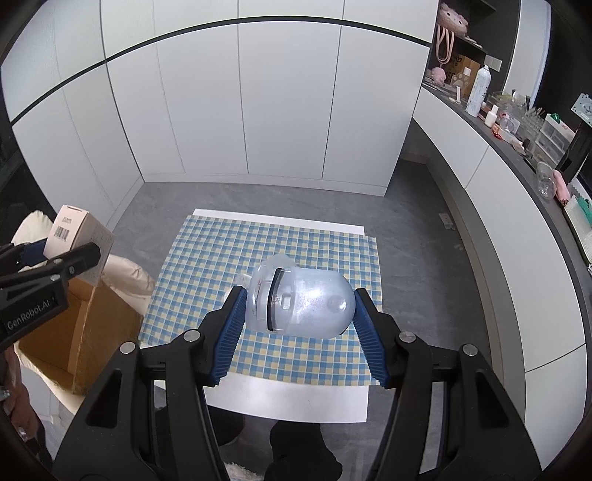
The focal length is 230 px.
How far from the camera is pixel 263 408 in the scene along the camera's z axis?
0.365m

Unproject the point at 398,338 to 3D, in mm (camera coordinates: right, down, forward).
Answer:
(37, 38, 70)

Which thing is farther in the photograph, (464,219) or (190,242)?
(464,219)

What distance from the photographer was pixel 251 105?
1.035 metres

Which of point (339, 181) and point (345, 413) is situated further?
point (339, 181)

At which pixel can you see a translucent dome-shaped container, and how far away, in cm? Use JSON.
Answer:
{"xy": [306, 303], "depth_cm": 10.5}

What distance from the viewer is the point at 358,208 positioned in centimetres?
136.5

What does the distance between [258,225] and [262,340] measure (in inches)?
13.00

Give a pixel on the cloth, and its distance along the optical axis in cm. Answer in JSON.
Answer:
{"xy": [221, 252], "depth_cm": 59.9}

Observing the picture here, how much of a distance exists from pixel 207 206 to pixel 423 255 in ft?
4.343

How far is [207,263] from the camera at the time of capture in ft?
1.882

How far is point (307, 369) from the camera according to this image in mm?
424

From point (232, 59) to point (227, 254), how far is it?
929 millimetres

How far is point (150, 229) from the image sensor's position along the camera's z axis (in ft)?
3.935

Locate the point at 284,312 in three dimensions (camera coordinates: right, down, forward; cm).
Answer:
(-0.6, 3.7, 10.4)

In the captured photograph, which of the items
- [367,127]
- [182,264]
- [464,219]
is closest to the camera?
[182,264]

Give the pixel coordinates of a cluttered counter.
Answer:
(518, 140)

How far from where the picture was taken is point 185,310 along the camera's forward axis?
0.486m

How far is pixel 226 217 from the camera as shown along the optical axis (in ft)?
2.223

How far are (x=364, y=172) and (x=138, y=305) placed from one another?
1315 mm
